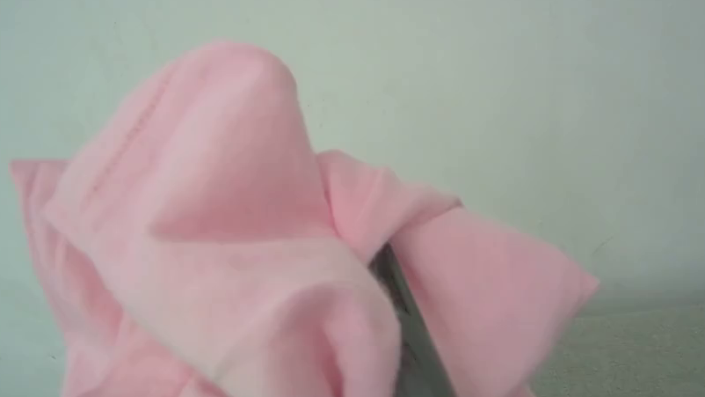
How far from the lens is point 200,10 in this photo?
1.251 ft

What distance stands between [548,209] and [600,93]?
0.126 m

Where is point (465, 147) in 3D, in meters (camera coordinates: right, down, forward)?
(0.109, -0.049, 0.415)

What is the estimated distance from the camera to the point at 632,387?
33.4cm

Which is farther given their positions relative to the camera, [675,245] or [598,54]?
[675,245]

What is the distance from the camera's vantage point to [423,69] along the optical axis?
15.05 inches

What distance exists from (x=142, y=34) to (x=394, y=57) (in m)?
0.230

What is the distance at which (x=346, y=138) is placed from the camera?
42.8 centimetres

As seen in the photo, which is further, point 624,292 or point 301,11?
point 624,292

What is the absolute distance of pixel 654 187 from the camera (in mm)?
409

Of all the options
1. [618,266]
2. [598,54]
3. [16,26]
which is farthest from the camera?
[618,266]

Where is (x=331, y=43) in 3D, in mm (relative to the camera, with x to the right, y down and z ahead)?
(-18, -135, 381)

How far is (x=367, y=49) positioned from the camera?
379 millimetres

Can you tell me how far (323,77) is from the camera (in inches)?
15.69

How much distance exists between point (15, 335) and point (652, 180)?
0.925m

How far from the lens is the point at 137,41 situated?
0.404 metres

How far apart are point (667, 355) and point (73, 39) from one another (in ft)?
1.999
